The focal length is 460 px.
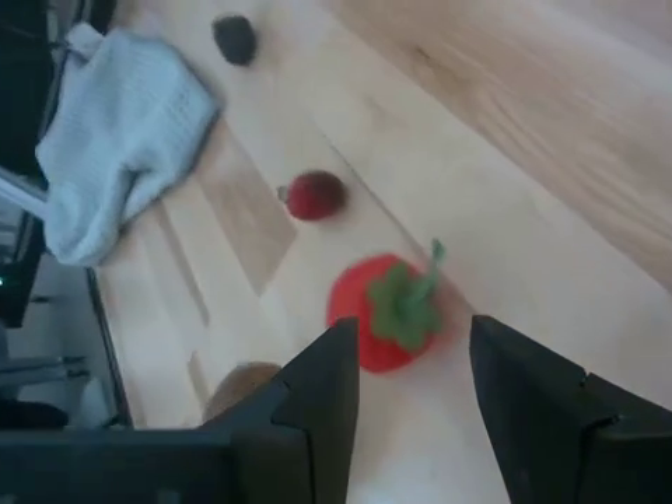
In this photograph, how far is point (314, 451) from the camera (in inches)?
2.41

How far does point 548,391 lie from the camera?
6.5 cm

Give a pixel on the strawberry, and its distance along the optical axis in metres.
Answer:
(385, 315), 0.134 metres

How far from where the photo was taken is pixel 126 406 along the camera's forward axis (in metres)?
0.367

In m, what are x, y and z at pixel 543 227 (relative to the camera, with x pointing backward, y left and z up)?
(-0.133, -0.063, 0.007)

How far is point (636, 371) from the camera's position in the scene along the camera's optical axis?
4.38 inches

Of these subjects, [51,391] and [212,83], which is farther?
[51,391]

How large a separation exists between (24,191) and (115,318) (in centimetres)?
21.2

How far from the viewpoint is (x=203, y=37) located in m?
0.319

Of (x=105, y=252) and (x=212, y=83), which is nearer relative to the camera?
(x=212, y=83)

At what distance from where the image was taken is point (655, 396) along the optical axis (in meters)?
0.107

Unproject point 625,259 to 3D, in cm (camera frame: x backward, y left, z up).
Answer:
(-11.5, -7.7, -0.2)

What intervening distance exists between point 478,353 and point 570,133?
0.249 feet

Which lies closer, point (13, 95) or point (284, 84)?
point (284, 84)

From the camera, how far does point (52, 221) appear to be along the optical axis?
0.454 meters

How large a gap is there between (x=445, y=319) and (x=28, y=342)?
4.450 metres

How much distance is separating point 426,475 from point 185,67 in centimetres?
29.3

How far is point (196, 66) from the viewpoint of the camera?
1.062 feet
